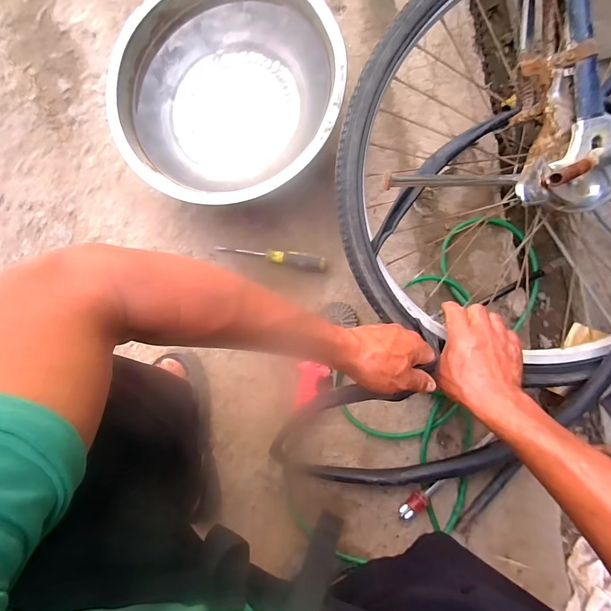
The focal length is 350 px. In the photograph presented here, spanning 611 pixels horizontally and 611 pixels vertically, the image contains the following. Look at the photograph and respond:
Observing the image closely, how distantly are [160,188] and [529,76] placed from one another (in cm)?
50.5

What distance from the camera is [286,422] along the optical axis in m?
0.575

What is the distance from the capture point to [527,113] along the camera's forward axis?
42.0 cm

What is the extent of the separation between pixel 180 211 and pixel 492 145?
0.546 metres

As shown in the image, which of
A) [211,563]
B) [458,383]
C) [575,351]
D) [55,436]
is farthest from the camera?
[575,351]

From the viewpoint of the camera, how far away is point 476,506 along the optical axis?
55.9cm

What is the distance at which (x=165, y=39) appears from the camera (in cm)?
58.4

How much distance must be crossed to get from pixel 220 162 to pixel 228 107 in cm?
10.2

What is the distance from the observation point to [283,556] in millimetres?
587

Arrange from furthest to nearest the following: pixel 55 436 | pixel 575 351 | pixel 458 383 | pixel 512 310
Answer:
pixel 512 310 > pixel 575 351 > pixel 458 383 > pixel 55 436

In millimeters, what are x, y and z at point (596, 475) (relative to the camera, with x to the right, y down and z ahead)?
(243, 144, 310)

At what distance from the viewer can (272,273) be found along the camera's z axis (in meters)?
0.586

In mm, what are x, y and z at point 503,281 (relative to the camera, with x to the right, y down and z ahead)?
(309, -37, 570)

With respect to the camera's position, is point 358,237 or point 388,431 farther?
point 388,431

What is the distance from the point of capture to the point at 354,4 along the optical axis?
2.061ft

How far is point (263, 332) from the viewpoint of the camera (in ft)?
1.004

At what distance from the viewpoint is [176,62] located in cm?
60.4

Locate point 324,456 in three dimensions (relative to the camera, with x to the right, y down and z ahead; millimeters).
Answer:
(29, 253, 581)

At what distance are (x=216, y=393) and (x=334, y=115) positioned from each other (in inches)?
19.28

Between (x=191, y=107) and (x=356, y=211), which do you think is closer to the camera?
(x=356, y=211)

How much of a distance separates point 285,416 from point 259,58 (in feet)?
2.038

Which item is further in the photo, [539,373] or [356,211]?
[539,373]

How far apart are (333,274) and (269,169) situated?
8.31 inches
